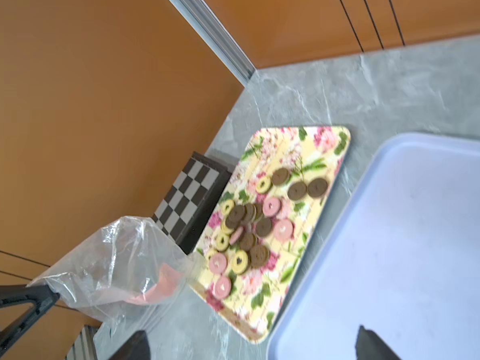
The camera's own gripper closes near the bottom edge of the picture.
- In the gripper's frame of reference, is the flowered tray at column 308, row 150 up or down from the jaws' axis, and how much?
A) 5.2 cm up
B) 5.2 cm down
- B)
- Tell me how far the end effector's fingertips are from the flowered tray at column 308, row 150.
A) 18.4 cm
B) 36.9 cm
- B)
